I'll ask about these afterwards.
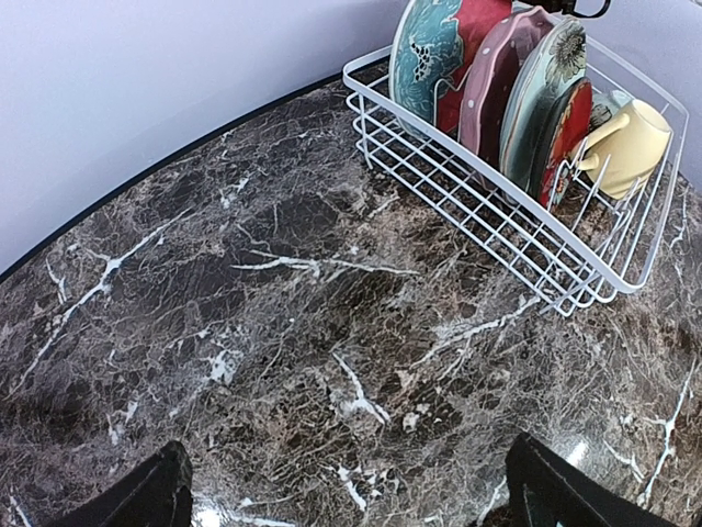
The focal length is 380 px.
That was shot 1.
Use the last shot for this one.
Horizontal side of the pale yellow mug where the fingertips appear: left
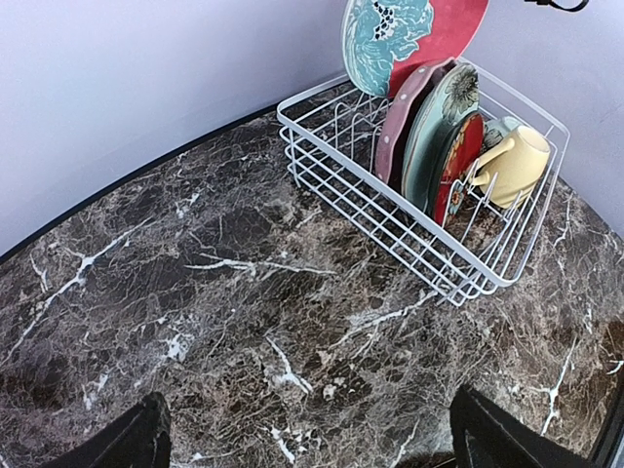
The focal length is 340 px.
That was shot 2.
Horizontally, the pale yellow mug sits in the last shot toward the right.
